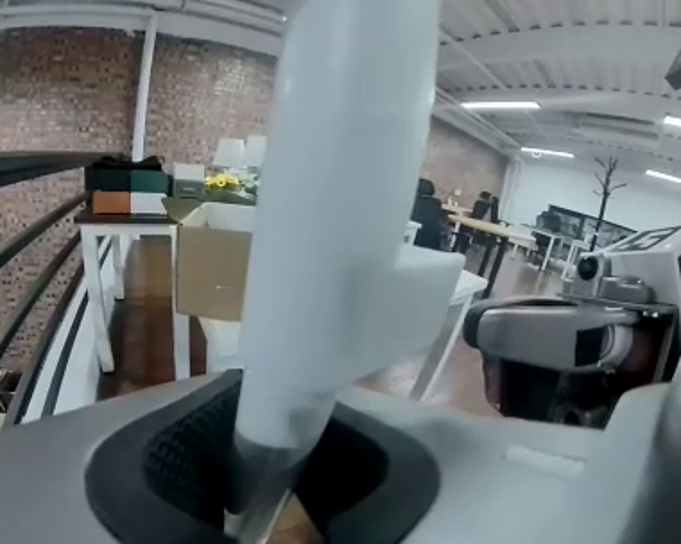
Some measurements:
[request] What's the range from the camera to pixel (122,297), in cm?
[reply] ~138.2 centimetres
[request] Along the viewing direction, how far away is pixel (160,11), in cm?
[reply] ~166.6 centimetres
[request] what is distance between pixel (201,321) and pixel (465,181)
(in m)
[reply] ~6.710 metres
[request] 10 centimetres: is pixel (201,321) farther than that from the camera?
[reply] Yes
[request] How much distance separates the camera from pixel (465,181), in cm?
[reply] ~598.3 centimetres
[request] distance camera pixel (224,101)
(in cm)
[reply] ~257.4 centimetres
